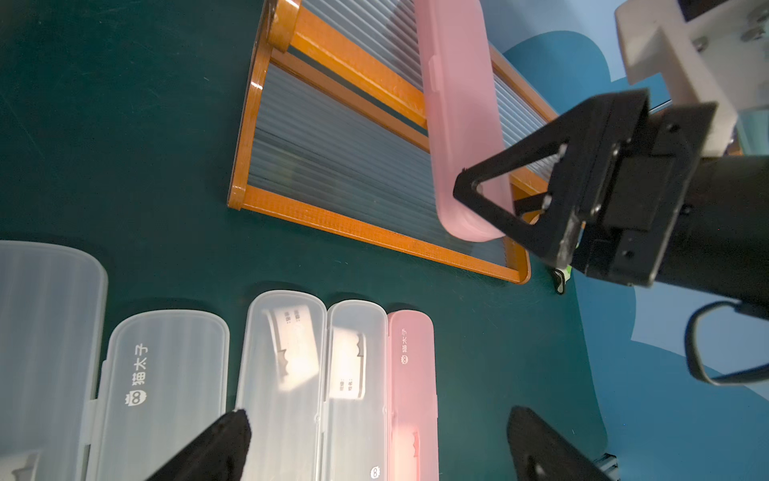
1. Give the lateral move that would center the gripper on the pink pencil case near (x=457, y=75). Give it in mm.
53 millimeters right
2. Am I supposed to move up or down in my camera frame to point at the pink pencil case near (x=457, y=75)?
up
3. Looking down the gripper's axis, how far ahead of the tips is the pink pencil case near (x=457, y=75) (mm)?
roughly 155 millimeters
